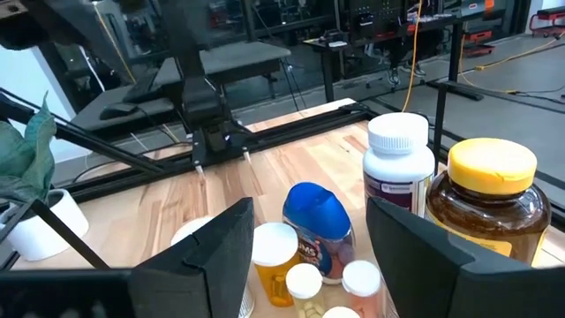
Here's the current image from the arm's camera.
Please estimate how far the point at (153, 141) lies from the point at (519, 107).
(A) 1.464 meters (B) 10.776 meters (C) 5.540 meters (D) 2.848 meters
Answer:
(D) 2.848 meters
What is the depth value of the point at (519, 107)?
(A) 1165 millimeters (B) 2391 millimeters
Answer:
(B) 2391 millimeters
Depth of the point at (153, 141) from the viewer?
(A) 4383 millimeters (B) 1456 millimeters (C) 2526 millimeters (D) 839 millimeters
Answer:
(D) 839 millimeters
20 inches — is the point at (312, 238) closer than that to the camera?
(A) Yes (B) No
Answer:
(A) Yes
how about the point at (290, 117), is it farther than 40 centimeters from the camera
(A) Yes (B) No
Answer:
(A) Yes
